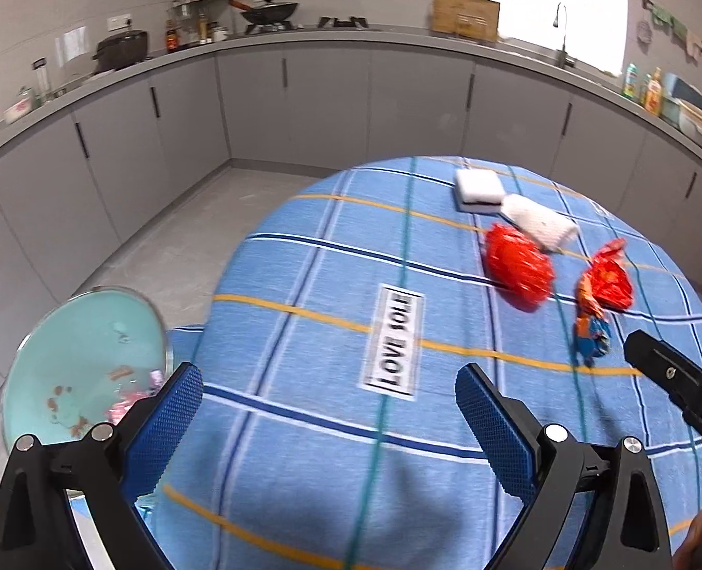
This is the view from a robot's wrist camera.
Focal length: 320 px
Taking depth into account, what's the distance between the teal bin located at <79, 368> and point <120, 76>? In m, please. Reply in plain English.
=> Around 1.160m, point to point.
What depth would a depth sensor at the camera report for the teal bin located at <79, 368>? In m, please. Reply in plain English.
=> Somewhere near 0.276m.
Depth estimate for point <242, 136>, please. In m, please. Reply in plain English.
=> Point <242, 136> sits about 1.546m away.
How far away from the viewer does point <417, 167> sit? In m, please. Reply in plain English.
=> 0.406m, roughly.
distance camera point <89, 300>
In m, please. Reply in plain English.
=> 0.257m from the camera.
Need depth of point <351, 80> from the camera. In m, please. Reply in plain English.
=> Roughly 1.181m from the viewpoint.
